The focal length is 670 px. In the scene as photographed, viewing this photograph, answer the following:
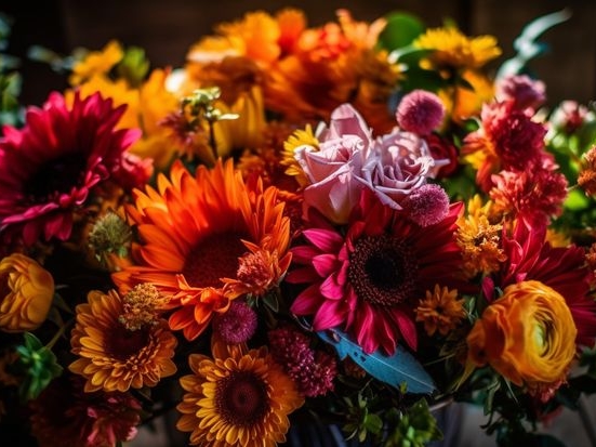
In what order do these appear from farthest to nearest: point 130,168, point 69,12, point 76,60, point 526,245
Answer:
point 69,12 → point 76,60 → point 130,168 → point 526,245

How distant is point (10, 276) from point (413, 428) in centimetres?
32

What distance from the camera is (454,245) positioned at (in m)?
0.50

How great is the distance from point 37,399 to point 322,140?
0.33 metres

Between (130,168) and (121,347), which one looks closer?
(121,347)

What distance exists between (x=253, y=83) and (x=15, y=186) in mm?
261

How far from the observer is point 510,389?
0.48m

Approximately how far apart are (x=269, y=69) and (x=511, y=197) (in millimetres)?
321

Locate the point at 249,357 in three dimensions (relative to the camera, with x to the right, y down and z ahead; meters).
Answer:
(-0.04, 0.10, 0.49)

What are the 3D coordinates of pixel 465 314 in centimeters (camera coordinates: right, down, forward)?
(12, 6, 47)

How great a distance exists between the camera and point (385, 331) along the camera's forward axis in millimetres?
488

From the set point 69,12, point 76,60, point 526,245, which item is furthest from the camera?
point 69,12

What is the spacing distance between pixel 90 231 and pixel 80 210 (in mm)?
21

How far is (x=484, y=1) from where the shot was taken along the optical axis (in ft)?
3.44

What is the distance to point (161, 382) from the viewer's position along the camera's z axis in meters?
0.59

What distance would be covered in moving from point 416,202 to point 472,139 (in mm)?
125

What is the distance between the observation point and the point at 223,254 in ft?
1.82

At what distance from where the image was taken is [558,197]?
507mm

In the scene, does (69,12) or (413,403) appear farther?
(69,12)

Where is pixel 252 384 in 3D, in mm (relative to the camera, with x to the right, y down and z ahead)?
(-34, 120, 496)

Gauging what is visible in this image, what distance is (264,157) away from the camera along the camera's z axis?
596 millimetres

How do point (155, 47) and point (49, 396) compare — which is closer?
point (49, 396)

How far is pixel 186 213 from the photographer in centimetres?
55
